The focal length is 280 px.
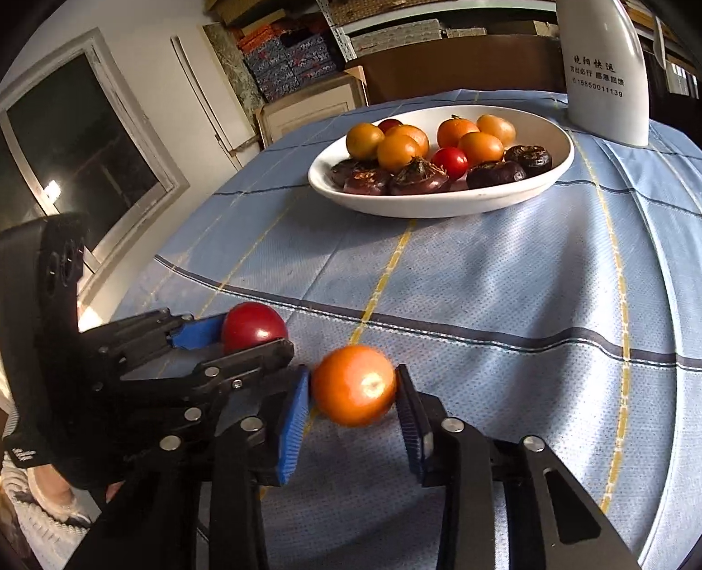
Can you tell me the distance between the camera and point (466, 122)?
0.213 meters

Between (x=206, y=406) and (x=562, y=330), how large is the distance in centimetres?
16.5

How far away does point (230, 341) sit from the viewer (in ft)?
0.463

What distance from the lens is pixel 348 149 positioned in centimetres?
23.3

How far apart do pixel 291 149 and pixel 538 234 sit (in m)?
0.482

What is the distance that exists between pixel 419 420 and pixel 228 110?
162.1 cm

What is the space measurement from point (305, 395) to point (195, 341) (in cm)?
9.5

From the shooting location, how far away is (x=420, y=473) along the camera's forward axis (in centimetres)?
6.5

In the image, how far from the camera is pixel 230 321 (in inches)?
5.70

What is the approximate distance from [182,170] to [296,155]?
1.008 meters

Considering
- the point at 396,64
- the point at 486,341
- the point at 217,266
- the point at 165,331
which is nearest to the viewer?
the point at 486,341

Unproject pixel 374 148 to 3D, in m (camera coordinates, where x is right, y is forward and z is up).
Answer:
(0.020, 0.222, 0.119)

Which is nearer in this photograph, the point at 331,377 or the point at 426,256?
the point at 331,377

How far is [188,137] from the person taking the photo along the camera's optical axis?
3.451 ft

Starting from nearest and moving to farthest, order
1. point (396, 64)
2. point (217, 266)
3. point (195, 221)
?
point (217, 266) < point (195, 221) < point (396, 64)

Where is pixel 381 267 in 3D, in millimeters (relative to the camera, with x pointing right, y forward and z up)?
(20, 182, 12)

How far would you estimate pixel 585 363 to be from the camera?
8.9 centimetres

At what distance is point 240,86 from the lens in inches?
46.24

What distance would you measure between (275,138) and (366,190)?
4.509 feet

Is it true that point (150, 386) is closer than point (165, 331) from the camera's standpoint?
Yes

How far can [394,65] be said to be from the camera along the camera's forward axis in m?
0.884

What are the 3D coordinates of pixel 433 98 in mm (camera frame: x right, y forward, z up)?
(163, 453, 381)

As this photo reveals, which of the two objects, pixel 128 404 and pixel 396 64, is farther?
pixel 396 64
